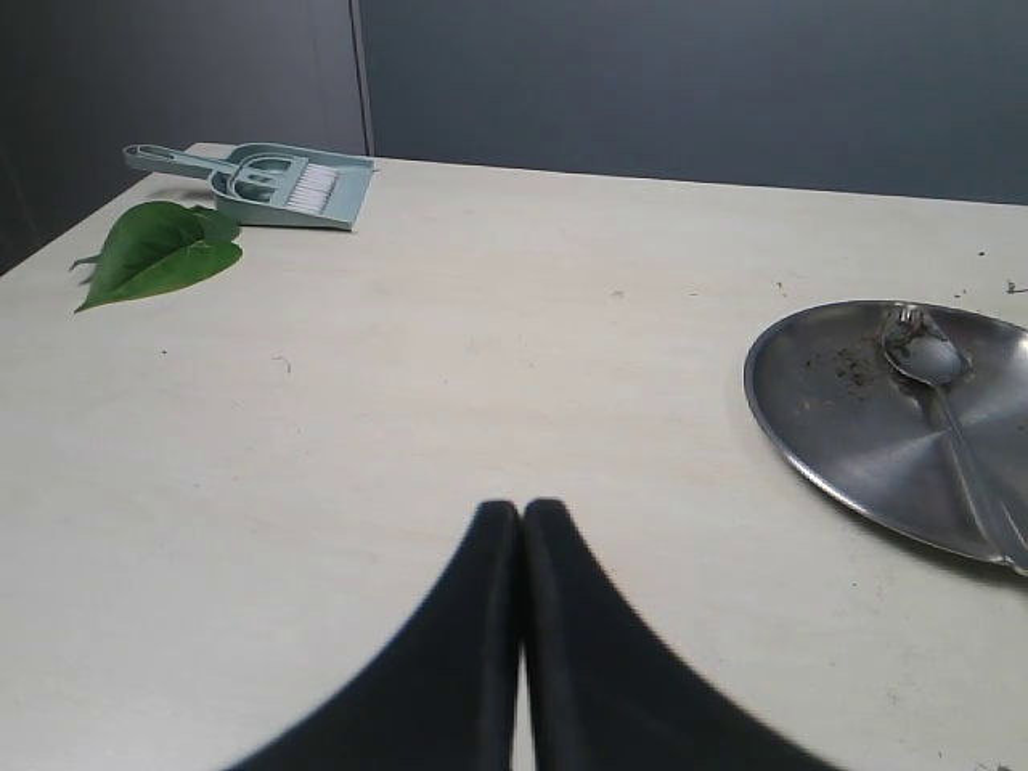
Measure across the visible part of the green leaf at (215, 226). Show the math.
Real size ≈ 3.4 cm
Edges: (195, 216), (237, 237)
Size in the image = √((237 - 195)² + (237 - 216)²) = 47 px
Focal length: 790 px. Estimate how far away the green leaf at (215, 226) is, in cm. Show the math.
Distance from the camera = focal length · real size / size in the image = 790 · 3.4 / 47 = 57.1 cm
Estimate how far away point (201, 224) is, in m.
0.579
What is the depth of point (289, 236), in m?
0.585
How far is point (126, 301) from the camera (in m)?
0.507
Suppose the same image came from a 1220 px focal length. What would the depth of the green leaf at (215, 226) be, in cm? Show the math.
Distance from the camera = focal length · real size / size in the image = 1220 · 3.4 / 47 = 88.3 cm
